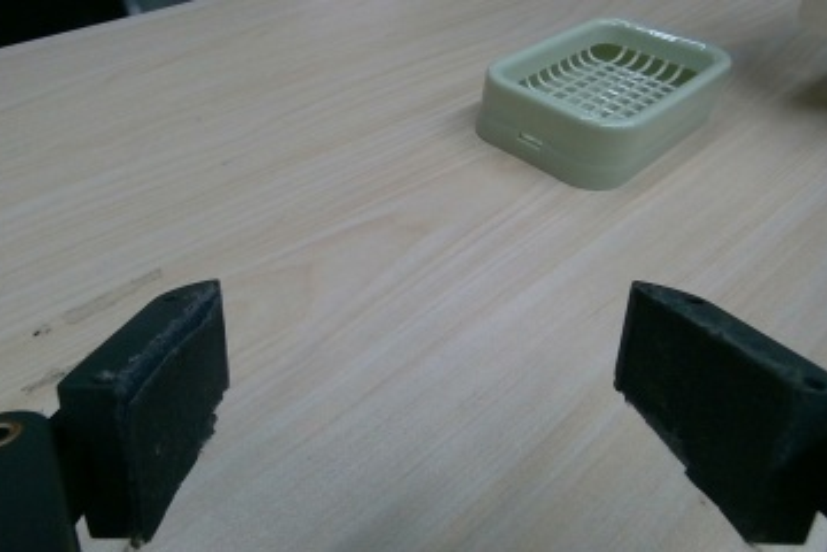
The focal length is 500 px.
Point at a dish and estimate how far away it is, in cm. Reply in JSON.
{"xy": [605, 97], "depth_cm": 27.1}
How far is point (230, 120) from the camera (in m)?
0.293
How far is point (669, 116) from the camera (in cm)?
23.7
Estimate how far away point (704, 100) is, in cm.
25.8
